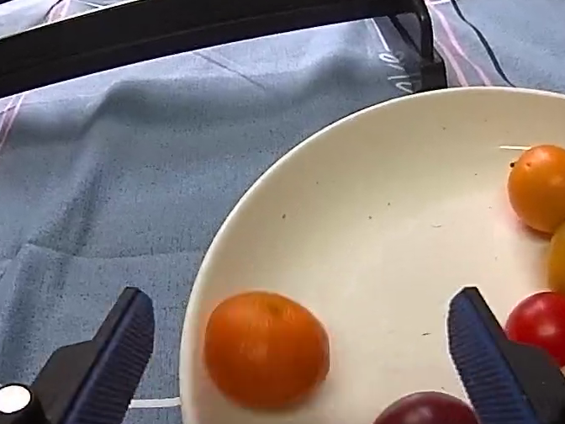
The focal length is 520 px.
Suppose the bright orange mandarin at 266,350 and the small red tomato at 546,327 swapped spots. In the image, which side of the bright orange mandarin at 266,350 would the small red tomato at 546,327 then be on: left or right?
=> left
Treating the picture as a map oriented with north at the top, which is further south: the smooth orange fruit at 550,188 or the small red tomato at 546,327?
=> the small red tomato
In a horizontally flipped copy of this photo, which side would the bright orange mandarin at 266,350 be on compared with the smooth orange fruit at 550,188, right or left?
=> right
